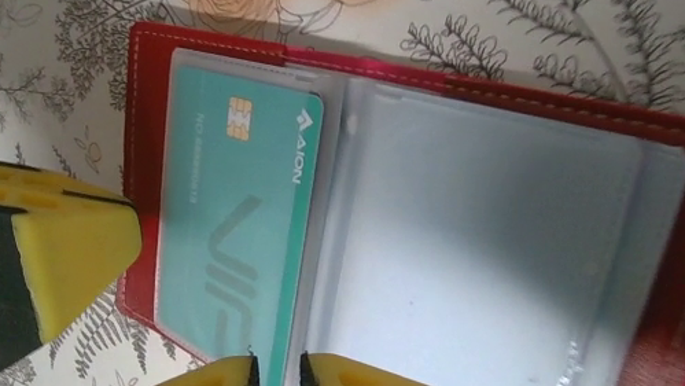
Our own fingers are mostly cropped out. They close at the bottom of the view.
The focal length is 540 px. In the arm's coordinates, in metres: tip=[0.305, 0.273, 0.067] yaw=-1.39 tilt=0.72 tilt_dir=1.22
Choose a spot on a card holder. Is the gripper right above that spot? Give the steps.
Card holder: at (144, 120)
Spot straight below the gripper: (393, 304)
Gap right in the picture ≈ -0.091 m
Gap up in the picture ≈ 0.046 m
Picture right, in the arm's axes = (cos(yaw), sin(yaw)) = (cos(-1.39), sin(-1.39)) = (0.180, -0.984)
Picture up, in the arm's axes = (-sin(yaw), cos(yaw)) = (0.984, 0.180)
Move = gap right × picture right + gap up × picture up = -0.091 × (0.180, -0.984) + 0.046 × (0.984, 0.180) = (0.029, 0.098) m
New position = tip + move = (0.305, 0.273) + (0.029, 0.098) = (0.334, 0.371) m
Length of the move = √(0.029² + 0.098²) = 0.102 m
Lined up (within 0.02 m)? 0.102 ≥ 0.02, so no
